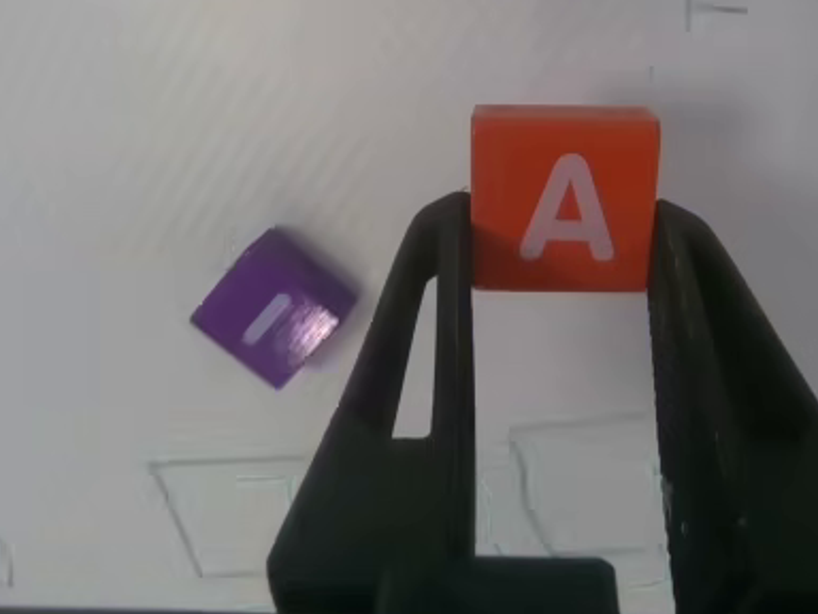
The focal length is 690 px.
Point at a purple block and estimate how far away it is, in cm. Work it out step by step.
Location: (275, 308)
Edges: (234, 355), (314, 261)
Apparent span = sqrt((314 - 234)^2 + (355 - 261)^2) = 123 px
Physical span ≈ 3.2 cm
Depth = focal length * physical span / apparent span = 690 * 3.2 / 123 = 18.0 cm
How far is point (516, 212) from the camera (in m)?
0.115
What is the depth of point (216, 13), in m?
0.166
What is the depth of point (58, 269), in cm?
19.1
